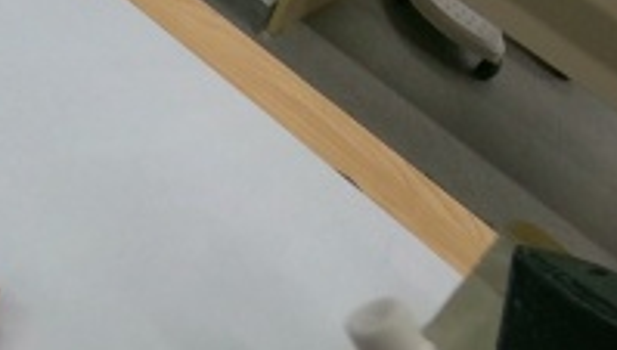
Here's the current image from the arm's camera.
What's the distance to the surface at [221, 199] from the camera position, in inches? 16.1
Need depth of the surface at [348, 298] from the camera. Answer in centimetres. 39.9
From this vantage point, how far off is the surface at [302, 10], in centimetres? 177.1
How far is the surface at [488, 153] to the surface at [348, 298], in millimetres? 1387
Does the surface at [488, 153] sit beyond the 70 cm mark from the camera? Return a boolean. true
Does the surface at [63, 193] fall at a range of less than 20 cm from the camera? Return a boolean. false
